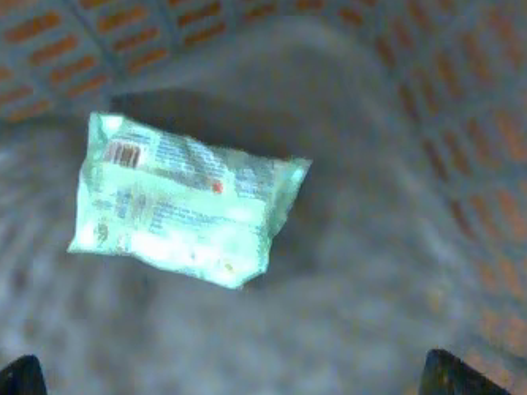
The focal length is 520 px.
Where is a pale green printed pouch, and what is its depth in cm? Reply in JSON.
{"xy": [184, 201], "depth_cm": 27.9}
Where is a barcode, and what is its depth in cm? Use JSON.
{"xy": [121, 154], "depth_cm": 28.7}
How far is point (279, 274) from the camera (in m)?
0.304
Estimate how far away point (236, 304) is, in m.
0.304
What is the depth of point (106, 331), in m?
0.307
